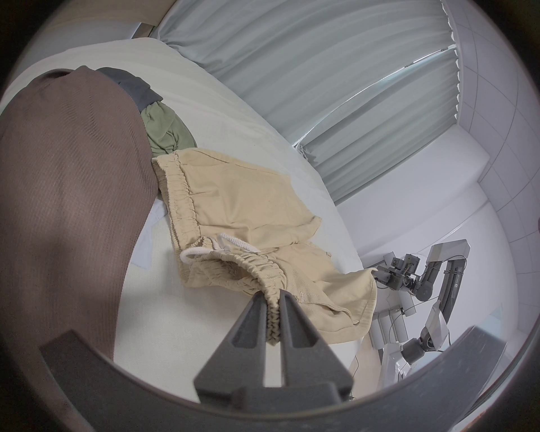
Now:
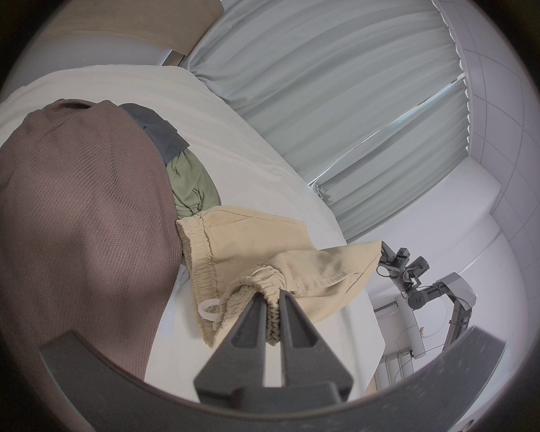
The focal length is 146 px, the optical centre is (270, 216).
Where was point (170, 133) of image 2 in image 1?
[142, 86]
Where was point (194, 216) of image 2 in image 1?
[169, 154]
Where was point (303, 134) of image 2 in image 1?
[284, 93]
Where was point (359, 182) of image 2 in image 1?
[344, 142]
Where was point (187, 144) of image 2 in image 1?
[161, 97]
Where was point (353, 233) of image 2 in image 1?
[340, 195]
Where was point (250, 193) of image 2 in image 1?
[228, 144]
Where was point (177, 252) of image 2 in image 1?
[153, 184]
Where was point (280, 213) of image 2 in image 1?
[262, 165]
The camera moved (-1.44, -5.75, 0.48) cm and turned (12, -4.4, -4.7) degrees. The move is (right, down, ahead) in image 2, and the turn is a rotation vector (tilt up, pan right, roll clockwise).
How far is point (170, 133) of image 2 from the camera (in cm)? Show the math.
In image 1: (142, 86)
Lens distortion: too large to triangulate
Depth by eye ≈ 19.2 cm
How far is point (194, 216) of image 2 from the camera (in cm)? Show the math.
In image 1: (169, 154)
Lens distortion: too large to triangulate
Depth by eye ≈ 18.2 cm
